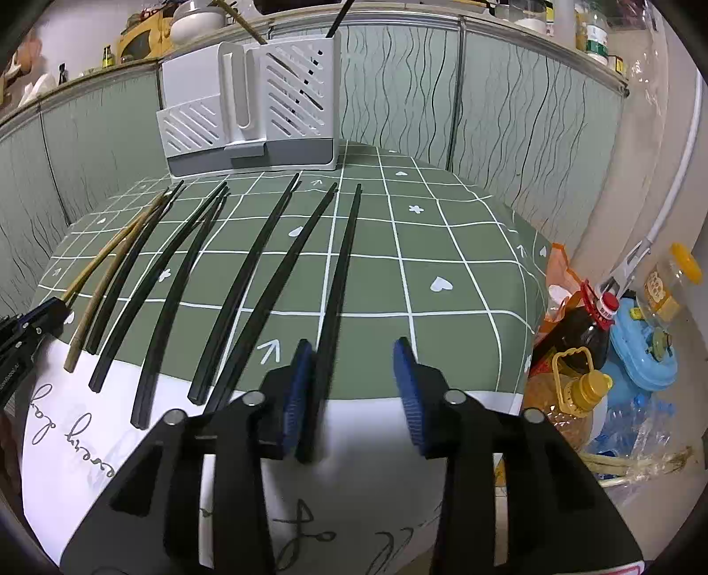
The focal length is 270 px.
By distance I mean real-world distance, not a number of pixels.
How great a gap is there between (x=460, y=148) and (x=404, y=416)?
595 mm

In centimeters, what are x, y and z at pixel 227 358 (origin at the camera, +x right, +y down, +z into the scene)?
(-6.3, 3.8, 12.5)

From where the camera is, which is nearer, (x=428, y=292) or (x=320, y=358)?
(x=320, y=358)

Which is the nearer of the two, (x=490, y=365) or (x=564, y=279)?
(x=490, y=365)

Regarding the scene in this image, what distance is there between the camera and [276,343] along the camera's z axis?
0.436 feet

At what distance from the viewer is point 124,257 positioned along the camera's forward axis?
181 mm

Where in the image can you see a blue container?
(642,349)

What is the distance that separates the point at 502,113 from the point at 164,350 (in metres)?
0.67

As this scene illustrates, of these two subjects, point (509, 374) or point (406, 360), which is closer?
point (406, 360)

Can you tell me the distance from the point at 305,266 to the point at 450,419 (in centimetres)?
13.0

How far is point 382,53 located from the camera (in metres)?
0.43

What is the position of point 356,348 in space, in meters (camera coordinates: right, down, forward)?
(0.003, 0.032, 0.132)

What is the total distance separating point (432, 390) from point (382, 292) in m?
0.08

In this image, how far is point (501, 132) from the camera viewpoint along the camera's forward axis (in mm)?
466

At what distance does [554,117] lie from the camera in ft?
1.29

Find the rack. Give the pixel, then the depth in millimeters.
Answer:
(252, 111), 256 millimeters

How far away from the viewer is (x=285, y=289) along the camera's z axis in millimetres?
159

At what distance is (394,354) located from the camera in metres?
0.12

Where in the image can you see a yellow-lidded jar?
(672, 278)

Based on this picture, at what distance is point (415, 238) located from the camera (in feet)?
0.67
